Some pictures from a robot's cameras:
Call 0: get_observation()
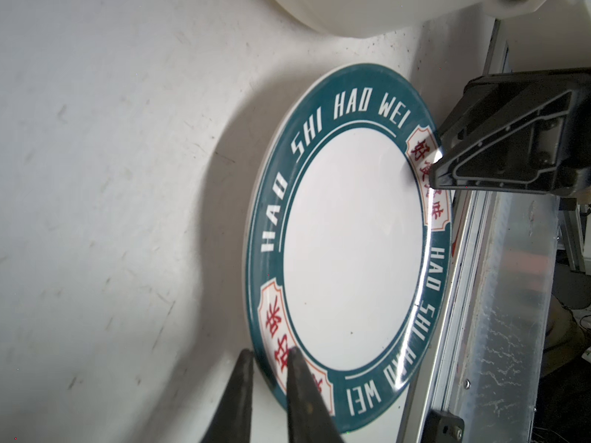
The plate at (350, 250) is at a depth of 14.1 cm.
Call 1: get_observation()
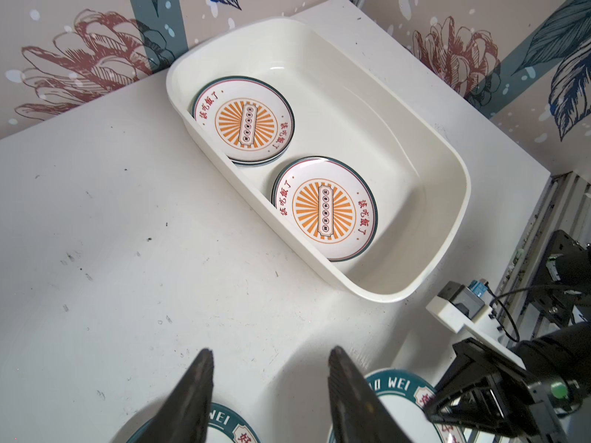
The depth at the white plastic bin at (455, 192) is 43.5 cm.
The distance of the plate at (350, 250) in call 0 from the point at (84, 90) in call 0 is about 12.7 cm.
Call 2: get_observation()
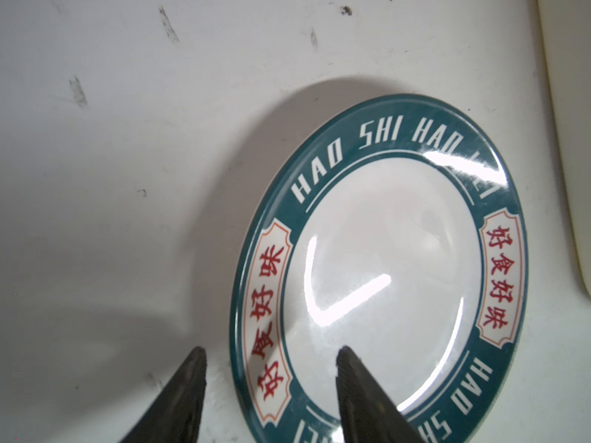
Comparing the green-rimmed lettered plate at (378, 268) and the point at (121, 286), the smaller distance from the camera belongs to the point at (121, 286).
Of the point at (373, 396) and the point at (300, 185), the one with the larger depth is the point at (300, 185).
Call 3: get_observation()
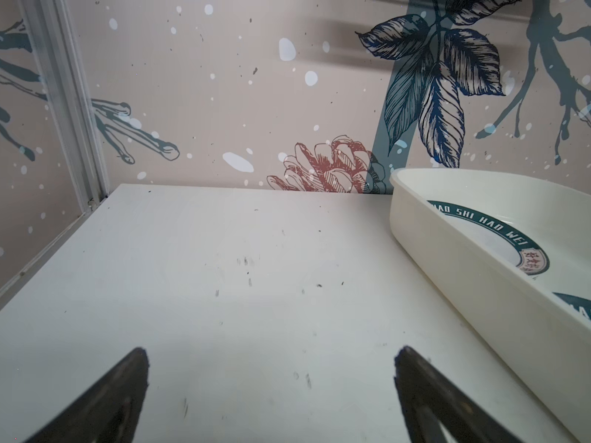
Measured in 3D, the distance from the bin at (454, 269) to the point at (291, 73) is 37.6 cm.
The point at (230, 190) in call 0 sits 9.7 cm from the camera.
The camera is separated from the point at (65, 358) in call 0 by 6.7 cm.
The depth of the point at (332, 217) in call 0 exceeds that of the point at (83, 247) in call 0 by 6.3 cm.
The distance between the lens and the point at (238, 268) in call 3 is 31.0 cm.
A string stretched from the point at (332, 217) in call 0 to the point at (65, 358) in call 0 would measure 11.3 cm.
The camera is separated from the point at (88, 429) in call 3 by 6.0 cm.
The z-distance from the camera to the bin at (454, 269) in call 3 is 28.9 cm.
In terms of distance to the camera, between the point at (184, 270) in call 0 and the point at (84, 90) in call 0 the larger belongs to the point at (184, 270) in call 0.
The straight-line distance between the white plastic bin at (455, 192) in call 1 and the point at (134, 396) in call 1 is 52.9 cm.
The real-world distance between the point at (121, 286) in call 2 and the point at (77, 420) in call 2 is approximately 4.8 cm.
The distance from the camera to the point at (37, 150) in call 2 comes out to 7.4 cm.
